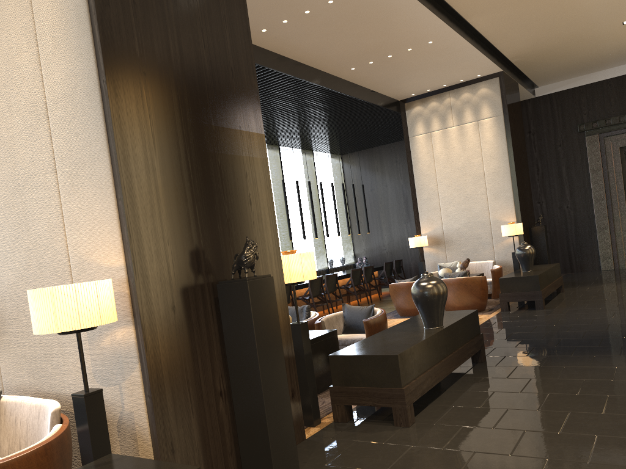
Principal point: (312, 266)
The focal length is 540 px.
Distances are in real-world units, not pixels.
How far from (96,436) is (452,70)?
29.6 ft

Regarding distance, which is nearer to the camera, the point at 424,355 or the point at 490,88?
the point at 424,355

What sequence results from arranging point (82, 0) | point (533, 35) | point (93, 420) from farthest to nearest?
point (533, 35), point (82, 0), point (93, 420)

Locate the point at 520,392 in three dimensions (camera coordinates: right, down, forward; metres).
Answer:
(1.63, 0.99, 4.24)

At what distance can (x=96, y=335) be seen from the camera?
9.88ft

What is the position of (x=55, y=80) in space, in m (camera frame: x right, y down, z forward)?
(-1.42, -1.03, 2.99)

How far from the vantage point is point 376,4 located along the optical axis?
657 cm

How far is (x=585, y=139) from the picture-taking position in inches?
479

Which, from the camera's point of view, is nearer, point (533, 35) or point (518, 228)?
point (533, 35)

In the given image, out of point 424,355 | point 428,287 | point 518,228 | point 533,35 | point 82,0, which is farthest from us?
point 518,228

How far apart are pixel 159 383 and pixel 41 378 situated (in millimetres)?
1040

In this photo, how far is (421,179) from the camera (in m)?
11.2

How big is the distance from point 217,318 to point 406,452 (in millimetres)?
1428

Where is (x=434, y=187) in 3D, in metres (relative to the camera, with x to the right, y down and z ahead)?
(2.49, -1.61, 11.06)

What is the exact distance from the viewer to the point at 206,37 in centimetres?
337

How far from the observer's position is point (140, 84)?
9.52ft

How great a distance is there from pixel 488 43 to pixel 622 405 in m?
7.24

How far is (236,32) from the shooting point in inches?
143

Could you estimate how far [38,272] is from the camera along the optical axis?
3265 millimetres

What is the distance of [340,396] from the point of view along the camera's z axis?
13.4ft

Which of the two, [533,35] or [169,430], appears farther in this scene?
[533,35]

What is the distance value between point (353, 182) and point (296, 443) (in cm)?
1230

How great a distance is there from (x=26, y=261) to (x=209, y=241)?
3.79ft
